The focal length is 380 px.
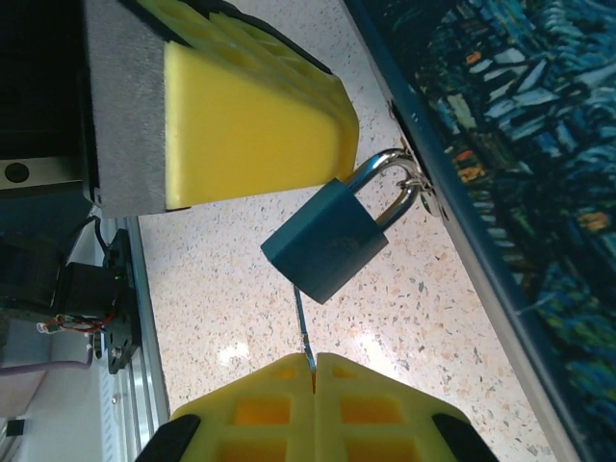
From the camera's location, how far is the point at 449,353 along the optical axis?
168 mm

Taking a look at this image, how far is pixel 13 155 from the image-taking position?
0.110 m

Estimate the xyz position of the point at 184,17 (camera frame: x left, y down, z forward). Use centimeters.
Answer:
(3.0, -5.3, 9.1)

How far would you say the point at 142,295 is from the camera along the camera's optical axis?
444mm

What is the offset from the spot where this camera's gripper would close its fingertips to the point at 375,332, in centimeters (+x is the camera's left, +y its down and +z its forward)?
(-3.4, 1.7, 10.6)

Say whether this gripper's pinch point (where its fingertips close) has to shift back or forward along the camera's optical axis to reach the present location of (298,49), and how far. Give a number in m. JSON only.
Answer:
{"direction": "forward", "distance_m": 0.024}

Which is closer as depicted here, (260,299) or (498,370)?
(498,370)

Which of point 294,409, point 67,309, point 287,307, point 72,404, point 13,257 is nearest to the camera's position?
point 294,409

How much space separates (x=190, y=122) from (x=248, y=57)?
0.077 ft

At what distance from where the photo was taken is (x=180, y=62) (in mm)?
71

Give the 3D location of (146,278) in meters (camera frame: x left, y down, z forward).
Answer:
(0.196, 0.053, 0.452)

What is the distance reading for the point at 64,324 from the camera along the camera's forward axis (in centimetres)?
43.5

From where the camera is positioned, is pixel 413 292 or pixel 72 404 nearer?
pixel 413 292

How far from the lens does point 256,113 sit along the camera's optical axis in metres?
0.077

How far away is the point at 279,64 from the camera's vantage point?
0.094m

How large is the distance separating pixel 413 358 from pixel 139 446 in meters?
0.315

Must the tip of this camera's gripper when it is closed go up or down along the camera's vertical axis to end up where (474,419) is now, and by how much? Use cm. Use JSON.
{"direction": "down", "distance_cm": 4.2}

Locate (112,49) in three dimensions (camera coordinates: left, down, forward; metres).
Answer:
(0.042, -0.040, 0.080)

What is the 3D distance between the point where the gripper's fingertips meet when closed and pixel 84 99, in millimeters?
96

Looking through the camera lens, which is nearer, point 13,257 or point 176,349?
point 176,349

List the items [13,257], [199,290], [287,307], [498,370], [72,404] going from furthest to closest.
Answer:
1. [72,404]
2. [13,257]
3. [199,290]
4. [287,307]
5. [498,370]

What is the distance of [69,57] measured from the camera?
0.335 ft

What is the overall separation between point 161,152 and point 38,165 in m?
0.062

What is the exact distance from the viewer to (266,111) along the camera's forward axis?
7.7 cm

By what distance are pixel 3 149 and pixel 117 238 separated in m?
0.457

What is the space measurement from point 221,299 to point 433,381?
0.639 feet

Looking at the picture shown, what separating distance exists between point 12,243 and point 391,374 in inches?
15.95
